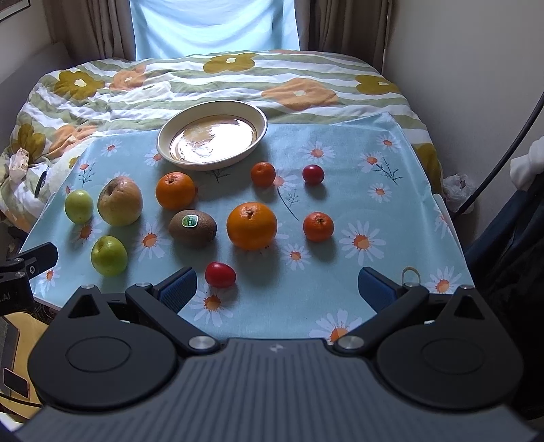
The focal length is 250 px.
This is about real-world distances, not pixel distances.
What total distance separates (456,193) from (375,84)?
587 millimetres

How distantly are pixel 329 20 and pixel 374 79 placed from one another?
54.6cm

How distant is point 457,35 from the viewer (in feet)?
1.965

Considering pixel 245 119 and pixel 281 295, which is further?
pixel 245 119

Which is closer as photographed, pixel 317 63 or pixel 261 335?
pixel 261 335

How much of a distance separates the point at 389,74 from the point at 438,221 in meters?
1.320

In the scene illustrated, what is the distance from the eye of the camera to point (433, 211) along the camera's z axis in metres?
0.322

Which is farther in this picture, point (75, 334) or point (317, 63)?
point (317, 63)

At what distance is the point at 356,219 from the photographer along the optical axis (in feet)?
1.127

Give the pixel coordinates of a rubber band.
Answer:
(410, 273)

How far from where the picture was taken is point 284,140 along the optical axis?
44.8 cm

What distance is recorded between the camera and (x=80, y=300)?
6.8 cm

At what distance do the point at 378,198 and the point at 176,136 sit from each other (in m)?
0.374

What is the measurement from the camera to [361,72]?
1083 mm

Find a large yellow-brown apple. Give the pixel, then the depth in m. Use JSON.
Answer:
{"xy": [120, 201], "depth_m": 0.294}

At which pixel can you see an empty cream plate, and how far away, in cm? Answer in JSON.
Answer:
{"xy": [211, 140], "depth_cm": 44.0}

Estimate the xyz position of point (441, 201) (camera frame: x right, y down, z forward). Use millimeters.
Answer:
(241, -11, 311)

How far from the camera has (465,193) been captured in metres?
0.712

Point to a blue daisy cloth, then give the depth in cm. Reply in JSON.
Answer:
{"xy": [391, 190], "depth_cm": 37.5}

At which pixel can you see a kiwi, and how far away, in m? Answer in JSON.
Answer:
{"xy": [193, 228], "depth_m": 0.293}

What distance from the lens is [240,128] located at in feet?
1.504

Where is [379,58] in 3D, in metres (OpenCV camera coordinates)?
(0.642, -0.926, 1.262)
